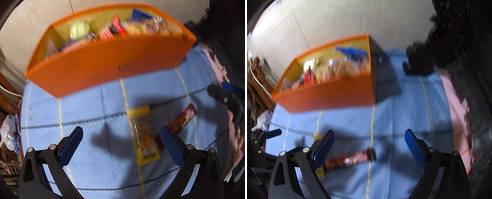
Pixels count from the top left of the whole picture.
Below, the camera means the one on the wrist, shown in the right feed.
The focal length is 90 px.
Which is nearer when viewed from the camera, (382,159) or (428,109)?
(382,159)

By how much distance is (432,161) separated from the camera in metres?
0.052

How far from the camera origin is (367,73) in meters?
0.148

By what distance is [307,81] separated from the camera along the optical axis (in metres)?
0.184

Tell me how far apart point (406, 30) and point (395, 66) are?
0.145 metres

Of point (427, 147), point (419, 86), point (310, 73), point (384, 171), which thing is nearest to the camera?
point (427, 147)

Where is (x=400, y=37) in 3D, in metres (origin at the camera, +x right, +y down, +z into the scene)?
(0.103, -0.230, 0.252)

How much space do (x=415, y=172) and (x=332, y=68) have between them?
298 millimetres

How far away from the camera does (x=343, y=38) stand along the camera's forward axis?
26.8 centimetres

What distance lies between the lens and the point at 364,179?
0.155 m

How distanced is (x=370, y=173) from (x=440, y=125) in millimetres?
206

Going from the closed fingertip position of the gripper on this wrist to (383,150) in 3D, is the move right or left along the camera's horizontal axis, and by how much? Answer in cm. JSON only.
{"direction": "right", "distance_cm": 2.8}

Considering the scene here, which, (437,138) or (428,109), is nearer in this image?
(437,138)

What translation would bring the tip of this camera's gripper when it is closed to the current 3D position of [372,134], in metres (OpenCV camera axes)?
(0.005, 0.034, 0.080)

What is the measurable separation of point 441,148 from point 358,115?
0.233m

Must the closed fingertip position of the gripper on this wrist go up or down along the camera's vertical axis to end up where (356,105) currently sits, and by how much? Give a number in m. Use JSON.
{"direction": "up", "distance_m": 0.033}

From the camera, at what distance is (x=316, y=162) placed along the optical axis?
6.1 centimetres

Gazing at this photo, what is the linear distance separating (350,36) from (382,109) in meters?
0.271

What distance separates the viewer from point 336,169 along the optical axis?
0.173 meters

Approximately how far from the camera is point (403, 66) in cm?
28.0

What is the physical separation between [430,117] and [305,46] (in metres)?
0.523

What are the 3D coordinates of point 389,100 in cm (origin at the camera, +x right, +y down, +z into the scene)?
(5.2, -0.9, 24.8)

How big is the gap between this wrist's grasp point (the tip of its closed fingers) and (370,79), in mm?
84

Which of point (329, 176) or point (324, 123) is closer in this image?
point (329, 176)

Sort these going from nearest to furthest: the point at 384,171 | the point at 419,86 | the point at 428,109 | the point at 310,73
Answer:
the point at 384,171
the point at 310,73
the point at 428,109
the point at 419,86

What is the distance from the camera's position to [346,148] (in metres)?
0.200

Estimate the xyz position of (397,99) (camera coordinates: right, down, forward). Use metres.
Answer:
(0.073, -0.013, 0.248)
